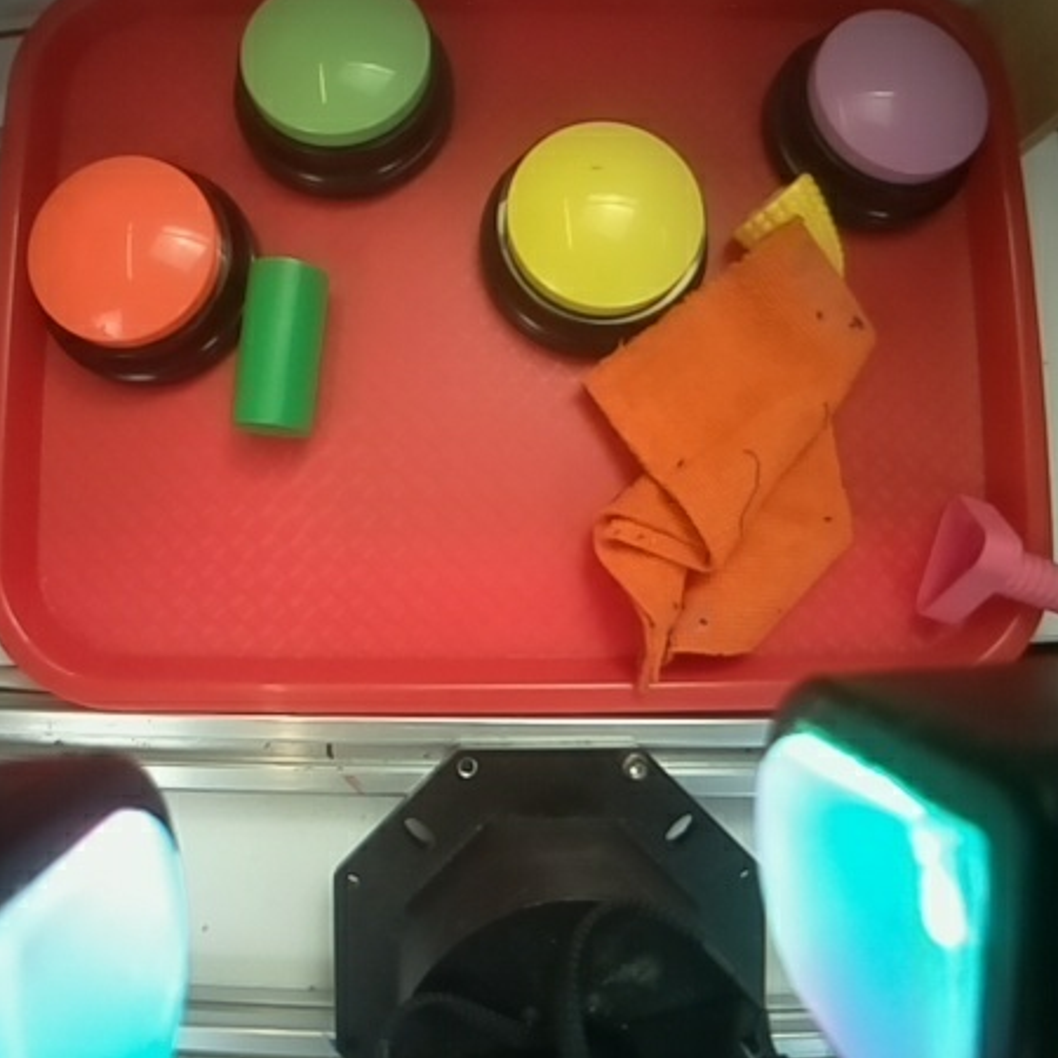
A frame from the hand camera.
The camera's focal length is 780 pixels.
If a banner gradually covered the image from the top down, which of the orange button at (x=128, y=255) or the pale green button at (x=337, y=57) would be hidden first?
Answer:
The pale green button
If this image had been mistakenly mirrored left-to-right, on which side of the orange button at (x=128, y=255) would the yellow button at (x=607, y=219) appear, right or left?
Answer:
Left
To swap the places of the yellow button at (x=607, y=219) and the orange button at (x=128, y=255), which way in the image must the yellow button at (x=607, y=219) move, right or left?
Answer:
Left
